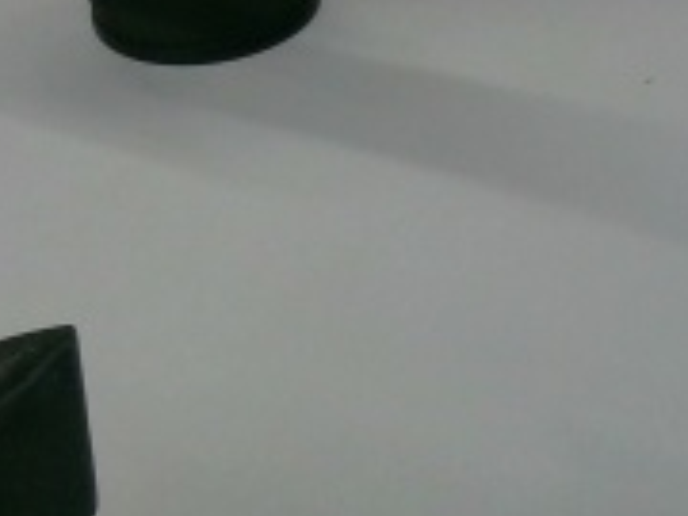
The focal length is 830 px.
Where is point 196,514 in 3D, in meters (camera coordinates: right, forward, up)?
(-0.029, 0.166, -0.051)

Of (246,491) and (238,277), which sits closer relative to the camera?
(246,491)

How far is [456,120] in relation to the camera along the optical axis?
25.5 centimetres

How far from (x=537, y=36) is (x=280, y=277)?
0.454 feet

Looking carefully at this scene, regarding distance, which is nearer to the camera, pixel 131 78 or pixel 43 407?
pixel 43 407

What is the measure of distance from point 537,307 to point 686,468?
5.2 cm

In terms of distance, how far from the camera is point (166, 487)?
0.17 m

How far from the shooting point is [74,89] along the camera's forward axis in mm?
285

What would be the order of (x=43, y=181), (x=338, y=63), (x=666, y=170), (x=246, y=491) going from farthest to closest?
1. (x=338, y=63)
2. (x=43, y=181)
3. (x=666, y=170)
4. (x=246, y=491)

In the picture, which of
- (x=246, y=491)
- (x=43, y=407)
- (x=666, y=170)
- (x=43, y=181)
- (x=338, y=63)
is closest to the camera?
(x=43, y=407)

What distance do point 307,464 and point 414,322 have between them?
4.5 centimetres

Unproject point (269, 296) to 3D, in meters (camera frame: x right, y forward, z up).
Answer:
(-0.018, 0.208, -0.010)

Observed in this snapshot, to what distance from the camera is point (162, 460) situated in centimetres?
17.6

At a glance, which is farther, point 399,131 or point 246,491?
point 399,131

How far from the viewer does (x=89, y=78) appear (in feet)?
0.95

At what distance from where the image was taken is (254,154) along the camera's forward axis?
0.825 feet

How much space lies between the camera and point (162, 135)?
0.26 meters

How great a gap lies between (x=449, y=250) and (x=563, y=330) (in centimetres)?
3.9

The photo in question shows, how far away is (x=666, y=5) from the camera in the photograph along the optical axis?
11.67 inches

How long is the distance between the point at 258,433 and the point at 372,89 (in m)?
0.13

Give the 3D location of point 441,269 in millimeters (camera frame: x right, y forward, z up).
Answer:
(25, 210, -3)

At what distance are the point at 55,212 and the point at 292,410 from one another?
10.0 cm

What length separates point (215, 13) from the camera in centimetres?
28.2
